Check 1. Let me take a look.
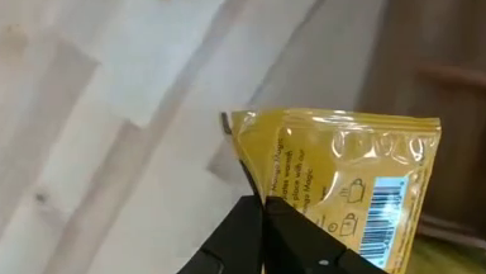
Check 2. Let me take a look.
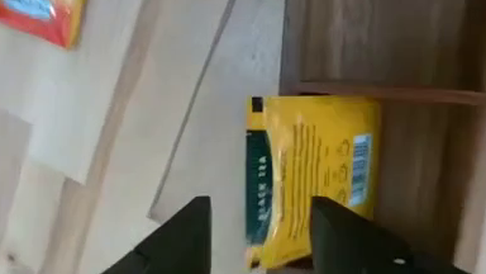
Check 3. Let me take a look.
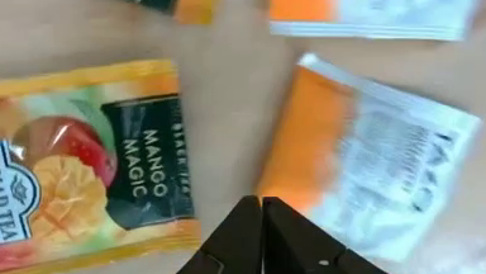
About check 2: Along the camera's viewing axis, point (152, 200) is 23.4 centimeters out.
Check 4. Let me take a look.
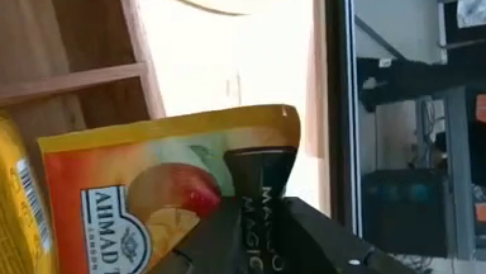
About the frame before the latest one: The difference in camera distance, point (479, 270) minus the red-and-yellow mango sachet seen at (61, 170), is 6.9 centimeters.
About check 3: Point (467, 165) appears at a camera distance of 17.6 centimeters.
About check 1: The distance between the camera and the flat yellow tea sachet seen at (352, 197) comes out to 12.6 centimeters.
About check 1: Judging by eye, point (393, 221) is 13.4 centimeters from the camera.
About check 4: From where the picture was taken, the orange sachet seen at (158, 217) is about 10.4 centimeters away.
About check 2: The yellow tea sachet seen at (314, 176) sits 16.4 centimeters from the camera.
